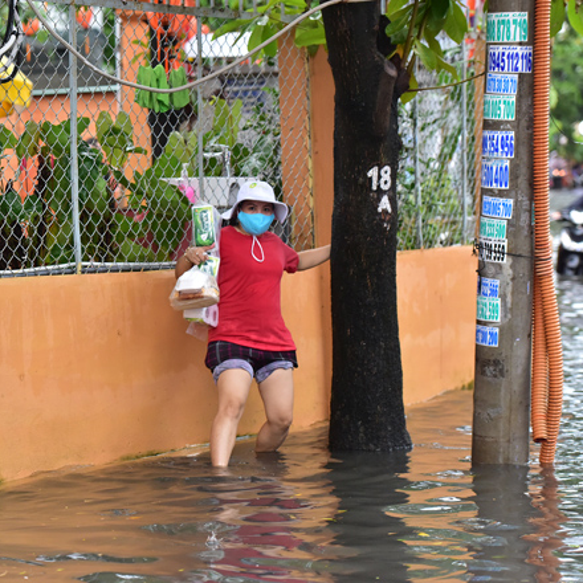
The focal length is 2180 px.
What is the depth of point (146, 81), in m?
13.15
